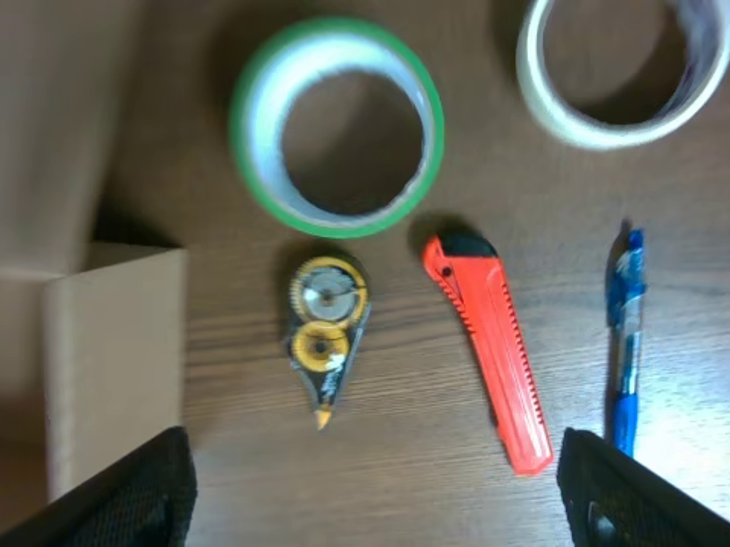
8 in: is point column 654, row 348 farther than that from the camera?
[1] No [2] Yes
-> [2] Yes
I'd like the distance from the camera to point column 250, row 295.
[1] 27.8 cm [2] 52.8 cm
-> [1] 27.8 cm
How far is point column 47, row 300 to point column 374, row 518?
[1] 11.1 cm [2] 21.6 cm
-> [2] 21.6 cm
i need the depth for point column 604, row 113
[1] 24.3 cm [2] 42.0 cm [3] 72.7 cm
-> [1] 24.3 cm
